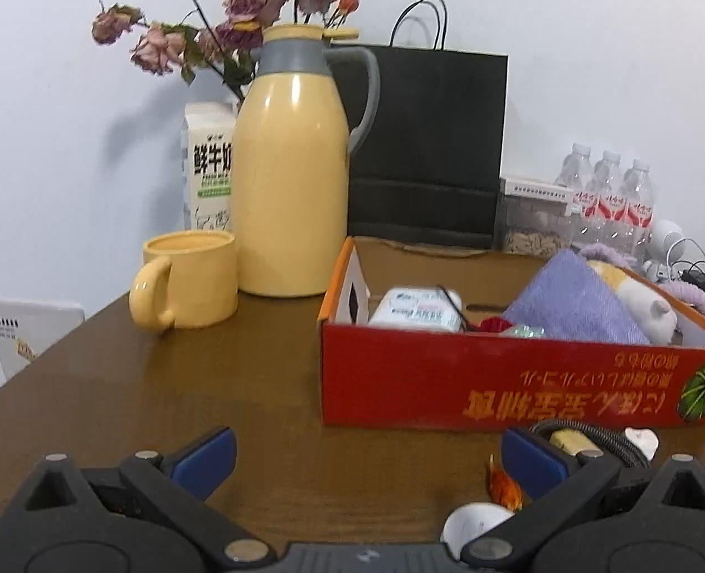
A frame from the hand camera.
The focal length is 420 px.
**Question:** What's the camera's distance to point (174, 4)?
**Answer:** Estimated at 58.2 cm.

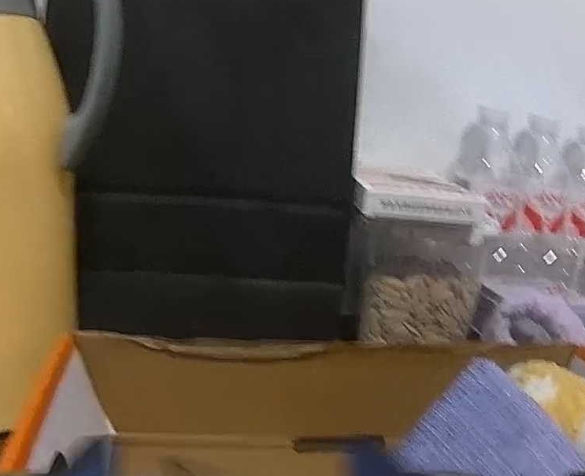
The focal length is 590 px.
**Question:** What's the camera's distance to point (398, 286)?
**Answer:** Estimated at 46.6 cm.

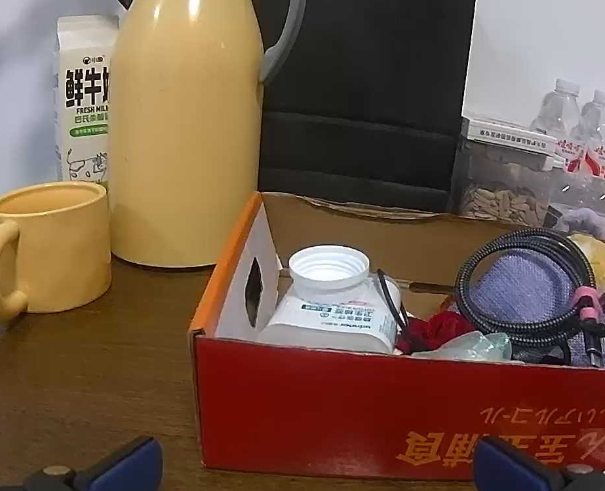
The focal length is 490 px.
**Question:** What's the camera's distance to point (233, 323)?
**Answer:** Estimated at 22.0 cm.

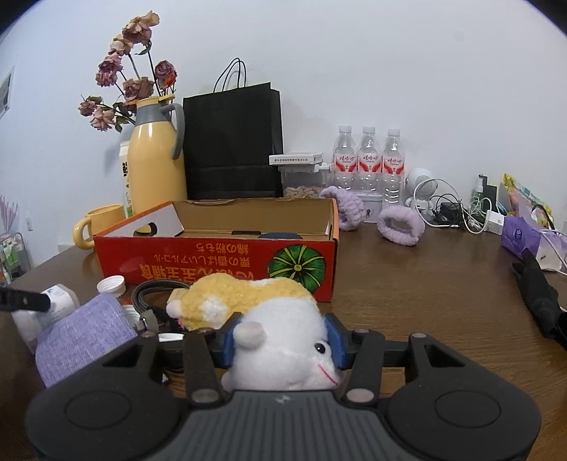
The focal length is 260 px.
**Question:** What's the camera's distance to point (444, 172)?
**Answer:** Estimated at 59.4 cm.

